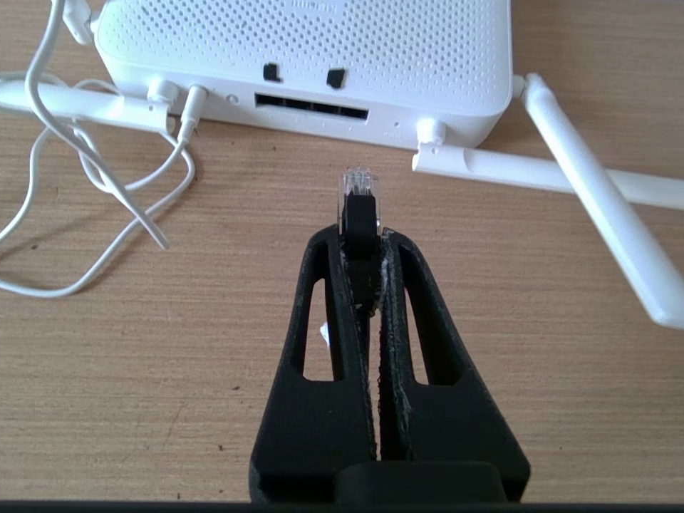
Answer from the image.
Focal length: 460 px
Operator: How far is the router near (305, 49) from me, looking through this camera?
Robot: Approx. 226 millimeters.
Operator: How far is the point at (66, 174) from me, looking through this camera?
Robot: Approx. 232 millimeters.
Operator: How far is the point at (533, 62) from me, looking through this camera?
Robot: Approx. 280 millimeters.
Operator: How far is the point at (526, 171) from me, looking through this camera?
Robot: Approx. 233 millimeters.
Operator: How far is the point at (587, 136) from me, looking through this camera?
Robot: Approx. 263 millimeters.
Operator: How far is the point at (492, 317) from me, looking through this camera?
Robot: Approx. 220 millimeters.
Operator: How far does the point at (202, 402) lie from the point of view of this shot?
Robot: Approx. 200 millimeters.
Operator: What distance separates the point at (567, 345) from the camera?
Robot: Approx. 218 millimeters.
